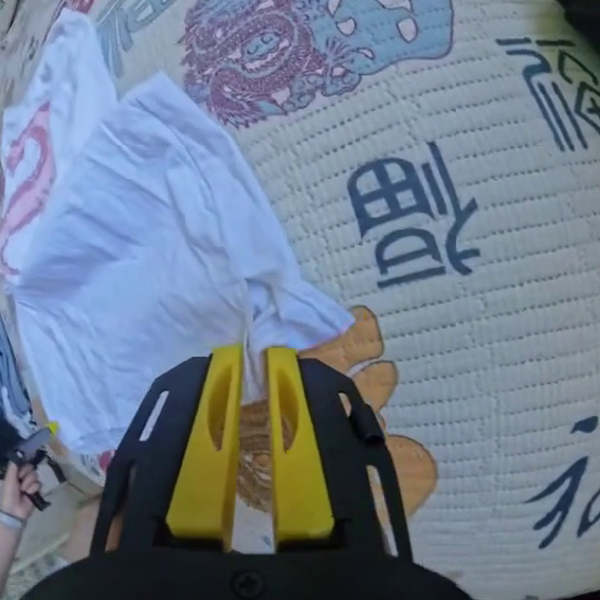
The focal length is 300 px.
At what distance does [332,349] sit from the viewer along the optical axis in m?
0.159

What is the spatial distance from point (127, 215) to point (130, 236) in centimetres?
1.5

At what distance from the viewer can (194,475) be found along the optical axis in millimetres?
60

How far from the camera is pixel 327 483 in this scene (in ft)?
0.206

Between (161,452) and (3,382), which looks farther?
(3,382)

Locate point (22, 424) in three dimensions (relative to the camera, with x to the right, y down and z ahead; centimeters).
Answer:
(-71.6, 29.3, 50.2)

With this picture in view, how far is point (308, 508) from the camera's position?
0.056m

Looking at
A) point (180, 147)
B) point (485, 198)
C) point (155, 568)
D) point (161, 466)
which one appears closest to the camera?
point (155, 568)

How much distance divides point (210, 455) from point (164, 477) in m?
0.013

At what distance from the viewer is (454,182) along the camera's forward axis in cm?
12.6

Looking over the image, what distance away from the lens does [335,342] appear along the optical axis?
0.521 ft

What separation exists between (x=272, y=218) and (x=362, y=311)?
0.224 ft

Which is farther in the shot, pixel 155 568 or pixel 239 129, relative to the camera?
pixel 239 129

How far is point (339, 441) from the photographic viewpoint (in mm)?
75

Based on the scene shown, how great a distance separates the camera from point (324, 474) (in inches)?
2.55

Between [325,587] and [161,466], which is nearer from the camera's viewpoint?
[325,587]

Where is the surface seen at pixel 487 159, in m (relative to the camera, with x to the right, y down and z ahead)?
(0.087, -0.067, 0.118)

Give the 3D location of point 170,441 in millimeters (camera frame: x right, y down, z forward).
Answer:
(-34, 37, 68)

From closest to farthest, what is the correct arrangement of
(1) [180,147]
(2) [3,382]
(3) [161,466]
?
(3) [161,466] < (1) [180,147] < (2) [3,382]

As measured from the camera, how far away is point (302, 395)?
9.0cm

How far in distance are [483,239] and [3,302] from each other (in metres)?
0.763

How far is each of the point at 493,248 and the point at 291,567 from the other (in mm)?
143
